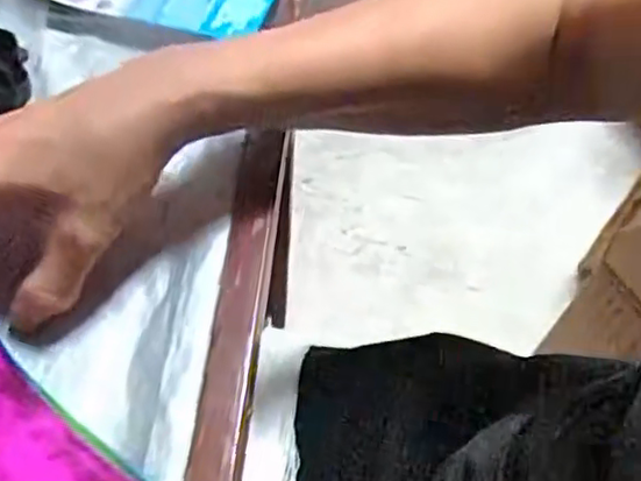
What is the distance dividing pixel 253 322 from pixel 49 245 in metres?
0.10

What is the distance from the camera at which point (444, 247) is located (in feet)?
4.00

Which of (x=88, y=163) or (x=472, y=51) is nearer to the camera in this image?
(x=88, y=163)

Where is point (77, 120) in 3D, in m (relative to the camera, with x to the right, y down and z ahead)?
(-0.104, -0.051, 0.309)

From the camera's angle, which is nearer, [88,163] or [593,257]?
[88,163]

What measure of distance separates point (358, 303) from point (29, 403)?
0.90 m

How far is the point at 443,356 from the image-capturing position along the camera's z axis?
0.52 meters

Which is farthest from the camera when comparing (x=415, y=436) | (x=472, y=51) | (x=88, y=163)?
(x=415, y=436)

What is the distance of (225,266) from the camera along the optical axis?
0.36 m

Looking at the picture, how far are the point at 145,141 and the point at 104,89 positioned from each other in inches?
1.26

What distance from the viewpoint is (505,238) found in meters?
1.22

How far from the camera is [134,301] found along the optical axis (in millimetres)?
357

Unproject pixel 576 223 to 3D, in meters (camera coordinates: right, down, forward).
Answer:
(0.415, -0.029, 1.214)

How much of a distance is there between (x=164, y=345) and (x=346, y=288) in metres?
0.87

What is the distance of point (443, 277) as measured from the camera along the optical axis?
121.9 centimetres

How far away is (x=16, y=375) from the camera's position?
331 mm

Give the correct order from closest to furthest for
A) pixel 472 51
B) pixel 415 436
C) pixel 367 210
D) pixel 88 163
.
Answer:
pixel 88 163 < pixel 472 51 < pixel 415 436 < pixel 367 210

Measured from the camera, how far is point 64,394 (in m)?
0.33

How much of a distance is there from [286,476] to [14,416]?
0.706 ft

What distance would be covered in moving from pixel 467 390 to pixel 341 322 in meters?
0.70

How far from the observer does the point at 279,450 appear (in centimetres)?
49.7

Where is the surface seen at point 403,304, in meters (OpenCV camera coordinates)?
(0.135, 0.104, 1.217)
